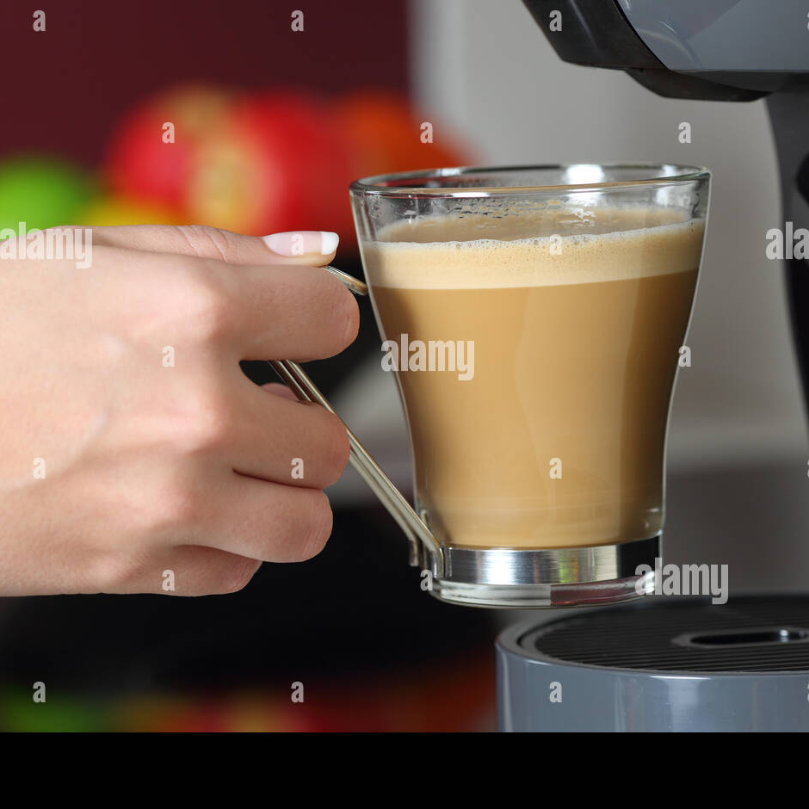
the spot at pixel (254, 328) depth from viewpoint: 366 mm
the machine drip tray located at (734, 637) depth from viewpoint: 409 mm
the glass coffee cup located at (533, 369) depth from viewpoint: 384 mm
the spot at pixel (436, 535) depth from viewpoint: 401 mm
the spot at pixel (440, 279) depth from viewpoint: 383 mm
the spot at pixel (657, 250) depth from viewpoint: 384 mm
